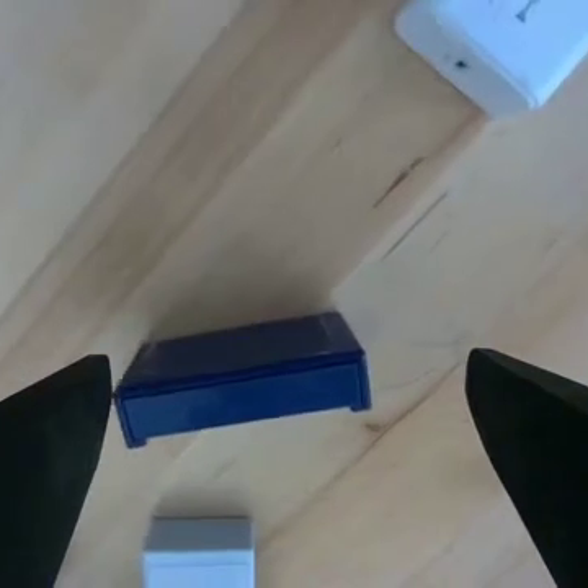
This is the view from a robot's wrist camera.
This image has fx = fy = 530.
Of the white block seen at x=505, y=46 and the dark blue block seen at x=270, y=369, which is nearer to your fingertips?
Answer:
The dark blue block.
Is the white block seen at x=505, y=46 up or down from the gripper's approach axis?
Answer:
Up.
